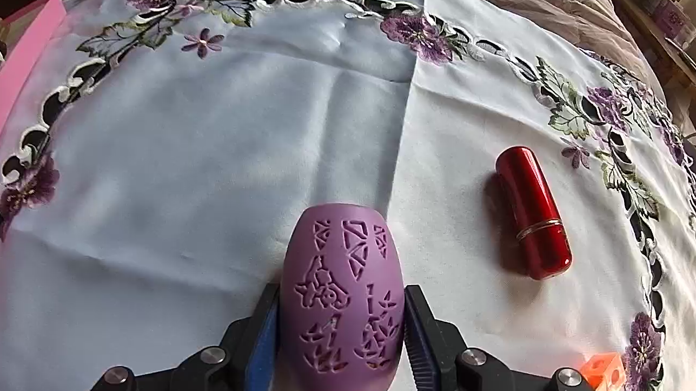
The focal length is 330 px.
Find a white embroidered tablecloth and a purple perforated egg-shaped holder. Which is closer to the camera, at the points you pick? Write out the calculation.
White embroidered tablecloth: at (193, 173), depth ≈ 14.4 cm
Purple perforated egg-shaped holder: at (342, 303), depth ≈ 9.8 cm
Compare the depths: 9.8 < 14.4
Answer: purple perforated egg-shaped holder
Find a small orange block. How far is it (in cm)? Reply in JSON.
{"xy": [601, 373], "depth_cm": 10.9}
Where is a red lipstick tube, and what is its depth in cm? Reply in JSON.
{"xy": [532, 214], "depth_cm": 14.7}
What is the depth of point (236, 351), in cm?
7.9
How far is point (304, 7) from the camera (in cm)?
21.5
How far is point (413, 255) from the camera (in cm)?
14.5
